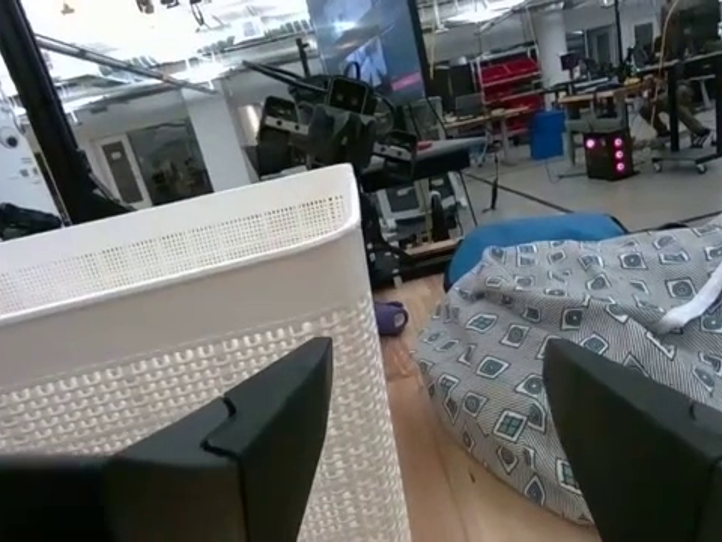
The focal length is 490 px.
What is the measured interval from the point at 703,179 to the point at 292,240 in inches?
191.28

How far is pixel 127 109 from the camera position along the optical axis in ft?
15.517

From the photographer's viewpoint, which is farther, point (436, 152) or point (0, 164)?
point (0, 164)

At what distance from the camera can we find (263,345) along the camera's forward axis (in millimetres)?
169

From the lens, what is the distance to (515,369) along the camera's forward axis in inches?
12.34

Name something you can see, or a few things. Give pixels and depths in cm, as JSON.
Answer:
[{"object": "garment", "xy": [634, 339], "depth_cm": 27.8}, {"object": "basket wall", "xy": [137, 301], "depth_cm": 15.9}]

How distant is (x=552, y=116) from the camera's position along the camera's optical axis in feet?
18.390

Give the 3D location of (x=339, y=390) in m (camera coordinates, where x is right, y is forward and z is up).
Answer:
(-0.008, 0.179, -0.043)

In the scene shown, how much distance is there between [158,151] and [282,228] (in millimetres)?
4946

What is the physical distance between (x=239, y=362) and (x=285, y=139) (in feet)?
1.403

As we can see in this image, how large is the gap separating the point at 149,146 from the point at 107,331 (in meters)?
5.214

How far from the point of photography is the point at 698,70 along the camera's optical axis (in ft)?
14.556

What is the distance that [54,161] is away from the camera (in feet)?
2.302

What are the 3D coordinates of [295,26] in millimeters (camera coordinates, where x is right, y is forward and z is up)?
(-615, 4705, 2323)

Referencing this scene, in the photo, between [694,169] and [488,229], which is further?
[694,169]

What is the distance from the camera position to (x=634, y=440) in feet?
0.231

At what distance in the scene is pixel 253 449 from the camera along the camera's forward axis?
0.063m

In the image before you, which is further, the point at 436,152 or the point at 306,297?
the point at 436,152
